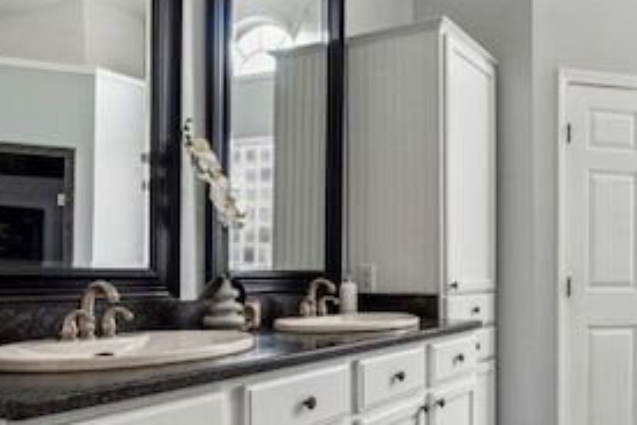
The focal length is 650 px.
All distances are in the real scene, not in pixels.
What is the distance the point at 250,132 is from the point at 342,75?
0.72 m

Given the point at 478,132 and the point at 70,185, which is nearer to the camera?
the point at 70,185

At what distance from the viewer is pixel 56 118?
1.91 meters

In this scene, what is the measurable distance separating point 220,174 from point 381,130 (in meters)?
0.98

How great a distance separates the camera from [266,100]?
2.67 metres

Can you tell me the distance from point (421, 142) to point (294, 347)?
1.37 metres

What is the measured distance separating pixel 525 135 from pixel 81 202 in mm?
2189

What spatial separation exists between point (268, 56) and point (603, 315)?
2.04 m

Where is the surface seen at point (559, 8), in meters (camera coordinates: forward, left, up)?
(3.32, -1.24, 1.03)

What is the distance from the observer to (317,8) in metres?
2.99

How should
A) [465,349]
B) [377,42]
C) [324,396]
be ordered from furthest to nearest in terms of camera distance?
[377,42] > [465,349] > [324,396]

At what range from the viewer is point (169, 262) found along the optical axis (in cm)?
217

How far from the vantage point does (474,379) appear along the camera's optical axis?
102 inches

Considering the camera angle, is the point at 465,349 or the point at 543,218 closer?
the point at 465,349

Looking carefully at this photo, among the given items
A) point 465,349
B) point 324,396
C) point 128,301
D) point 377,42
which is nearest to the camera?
point 324,396

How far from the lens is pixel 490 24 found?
3427 mm

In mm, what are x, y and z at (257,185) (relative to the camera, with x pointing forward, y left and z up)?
(2598, 218, 90)

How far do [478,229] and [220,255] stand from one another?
4.36 ft

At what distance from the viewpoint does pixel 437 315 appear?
2.73m

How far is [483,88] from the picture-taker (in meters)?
3.21

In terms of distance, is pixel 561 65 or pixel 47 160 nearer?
pixel 47 160

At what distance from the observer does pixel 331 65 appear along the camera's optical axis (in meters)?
3.02

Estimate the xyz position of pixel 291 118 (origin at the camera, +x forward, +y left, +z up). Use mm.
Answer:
(2790, 90, 370)
